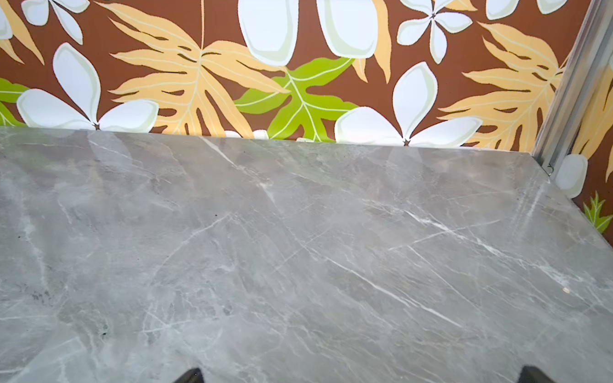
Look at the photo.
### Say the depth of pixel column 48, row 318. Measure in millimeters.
I'd say 253 mm.

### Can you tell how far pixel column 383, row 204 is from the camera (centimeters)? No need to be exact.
I'd say 34 cm.

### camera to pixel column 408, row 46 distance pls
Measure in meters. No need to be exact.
0.42 m, roughly.

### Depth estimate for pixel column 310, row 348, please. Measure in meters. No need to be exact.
It's roughly 0.21 m from the lens.

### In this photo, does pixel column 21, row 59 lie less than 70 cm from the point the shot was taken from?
yes

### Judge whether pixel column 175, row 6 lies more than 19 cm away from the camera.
yes

